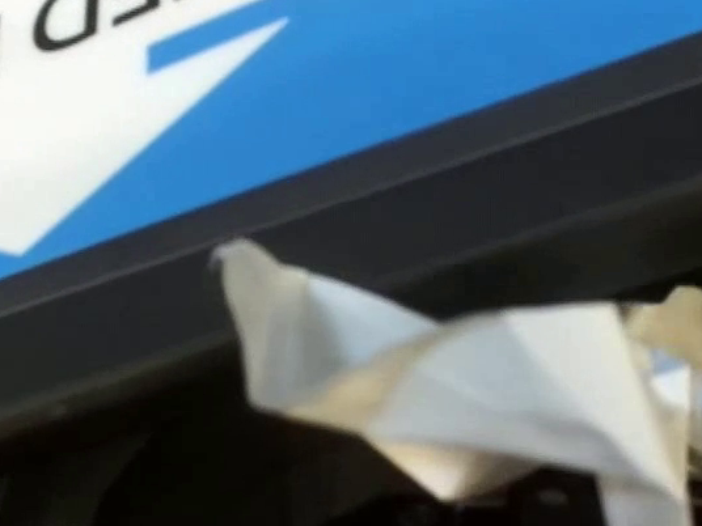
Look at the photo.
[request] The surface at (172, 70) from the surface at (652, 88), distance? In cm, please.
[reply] 8.0 centimeters
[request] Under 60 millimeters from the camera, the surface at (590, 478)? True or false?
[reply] false
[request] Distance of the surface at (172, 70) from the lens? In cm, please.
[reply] 16.3 centimeters
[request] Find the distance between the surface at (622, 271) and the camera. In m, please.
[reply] 0.126 meters
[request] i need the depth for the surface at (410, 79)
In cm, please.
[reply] 14.1 centimeters
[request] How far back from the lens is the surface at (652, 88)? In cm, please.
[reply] 12.3 centimeters
